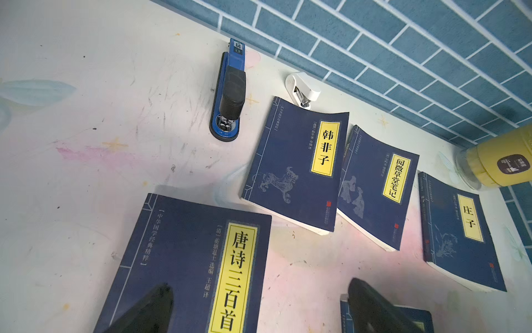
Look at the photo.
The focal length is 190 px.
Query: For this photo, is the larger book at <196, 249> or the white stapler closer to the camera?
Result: The larger book.
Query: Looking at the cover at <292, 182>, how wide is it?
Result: 0.126 meters.
